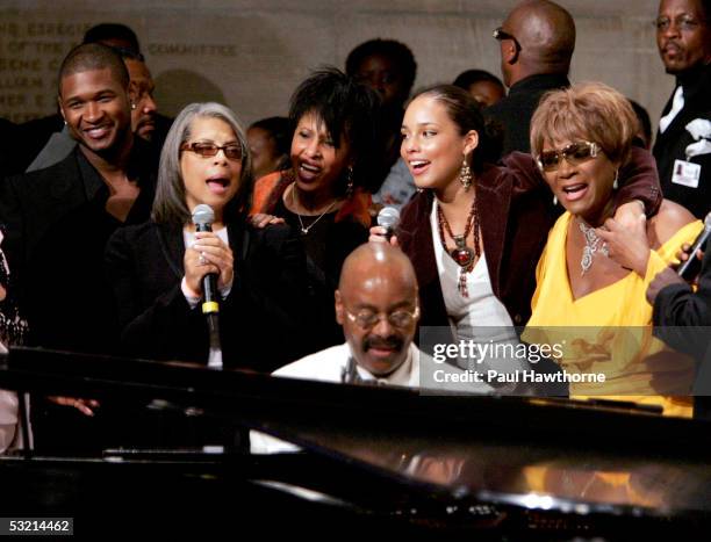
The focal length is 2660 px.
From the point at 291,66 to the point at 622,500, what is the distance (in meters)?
8.00

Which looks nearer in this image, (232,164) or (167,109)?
(232,164)

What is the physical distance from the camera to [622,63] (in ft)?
43.7

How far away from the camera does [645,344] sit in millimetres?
7258

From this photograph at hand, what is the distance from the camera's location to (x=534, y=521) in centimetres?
540

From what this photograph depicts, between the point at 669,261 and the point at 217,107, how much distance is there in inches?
63.1

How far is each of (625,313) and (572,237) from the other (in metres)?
0.53

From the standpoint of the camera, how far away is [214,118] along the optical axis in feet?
25.9

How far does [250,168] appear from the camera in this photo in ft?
26.0

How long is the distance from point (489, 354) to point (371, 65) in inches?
175

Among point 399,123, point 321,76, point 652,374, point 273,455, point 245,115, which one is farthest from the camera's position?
point 245,115

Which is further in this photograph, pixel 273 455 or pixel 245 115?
pixel 245 115

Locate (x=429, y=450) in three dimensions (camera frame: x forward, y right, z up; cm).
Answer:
(591, 16, -40)

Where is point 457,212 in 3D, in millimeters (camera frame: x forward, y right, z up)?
(8164, 312, 179)

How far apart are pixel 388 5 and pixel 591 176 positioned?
5.71m

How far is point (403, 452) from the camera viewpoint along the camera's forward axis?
577 centimetres

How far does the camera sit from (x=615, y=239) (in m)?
7.29

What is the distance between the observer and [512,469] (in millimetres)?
5840

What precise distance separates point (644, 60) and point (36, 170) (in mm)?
4951

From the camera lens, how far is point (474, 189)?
323 inches

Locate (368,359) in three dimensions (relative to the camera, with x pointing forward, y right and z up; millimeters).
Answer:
(6187, 31, -206)

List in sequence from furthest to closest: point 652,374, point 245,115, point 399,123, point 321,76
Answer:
point 245,115, point 399,123, point 321,76, point 652,374

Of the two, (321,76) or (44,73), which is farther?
(44,73)
